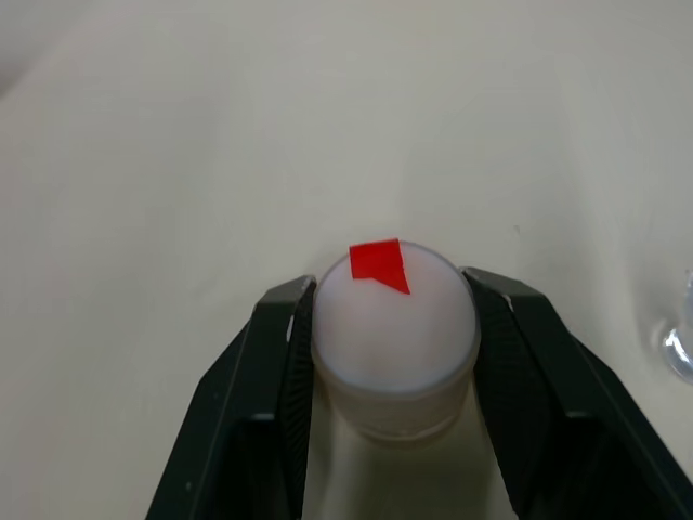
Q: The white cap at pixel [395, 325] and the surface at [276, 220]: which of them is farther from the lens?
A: the surface at [276, 220]
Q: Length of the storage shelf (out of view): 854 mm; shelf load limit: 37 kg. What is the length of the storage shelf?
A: 854 mm
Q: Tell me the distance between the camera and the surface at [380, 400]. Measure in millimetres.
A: about 74 millimetres
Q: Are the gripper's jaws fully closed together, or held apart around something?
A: Held apart around something
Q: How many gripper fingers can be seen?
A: There are two gripper fingers in view.
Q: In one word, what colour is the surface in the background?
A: White
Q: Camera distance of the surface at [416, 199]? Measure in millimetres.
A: about 129 millimetres
